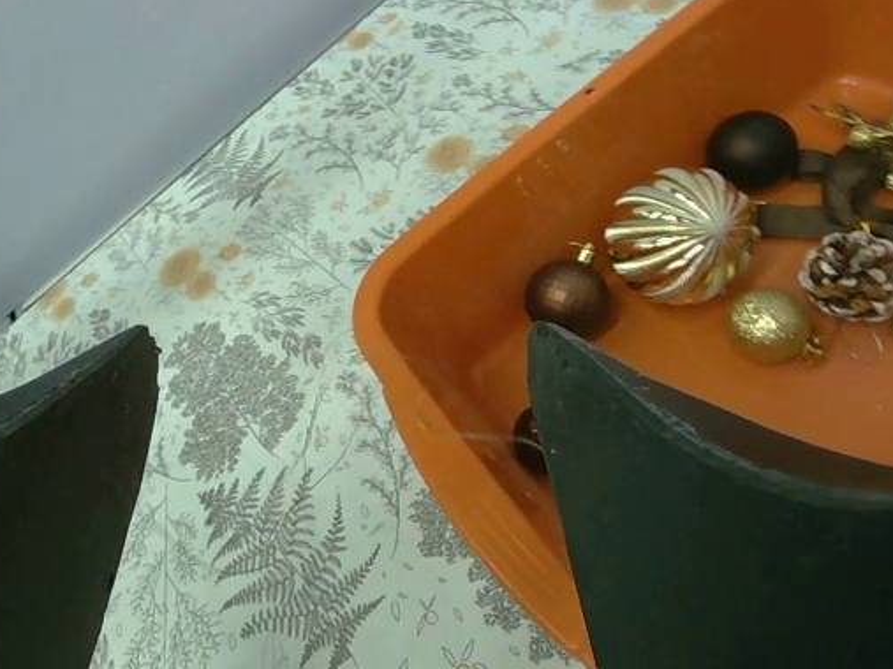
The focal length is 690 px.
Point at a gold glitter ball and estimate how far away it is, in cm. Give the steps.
Location: (768, 321)
Opposite edges: (767, 290), (778, 363)
Size in pixels = sqrt((778 - 767)^2 + (363 - 290)^2) = 74 px
Physical size ≈ 3.7 cm
Distance from the camera = focal length * physical size / size in pixels = 690 * 3.7 / 74 = 34.5 cm
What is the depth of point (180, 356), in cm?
56.8
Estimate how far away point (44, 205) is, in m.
0.755
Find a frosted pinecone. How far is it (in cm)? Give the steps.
Location: (851, 277)
Opposite edges: (850, 233), (850, 319)
Size in pixels = 319 - 233 = 86 px
Physical size ≈ 4.2 cm
Distance from the camera = focal length * physical size / size in pixels = 690 * 4.2 / 86 = 33.7 cm
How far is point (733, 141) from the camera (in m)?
0.398
